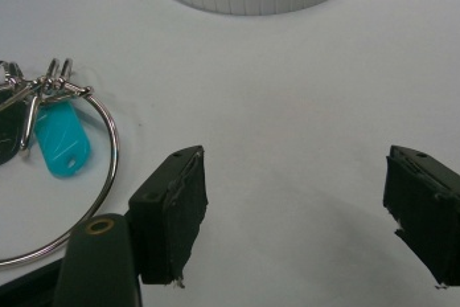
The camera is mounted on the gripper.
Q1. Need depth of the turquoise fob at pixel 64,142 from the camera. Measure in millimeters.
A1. About 134 millimeters

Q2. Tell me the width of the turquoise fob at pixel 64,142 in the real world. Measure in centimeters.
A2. About 2.1 centimeters

